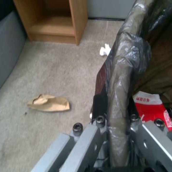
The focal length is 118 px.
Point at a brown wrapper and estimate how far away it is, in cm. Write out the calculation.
Pixel: (48, 103)
Endpoints: (28, 101), (69, 104)
Apparent size = sqrt((69 - 28)^2 + (104 - 101)^2) = 41 px
Real size ≈ 22.2 cm
Distance from the camera = focal length * real size / apparent size = 118 * 22.2 / 41 = 63.9 cm
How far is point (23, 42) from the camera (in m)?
0.886
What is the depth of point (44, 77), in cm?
74.8
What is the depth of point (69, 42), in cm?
91.2
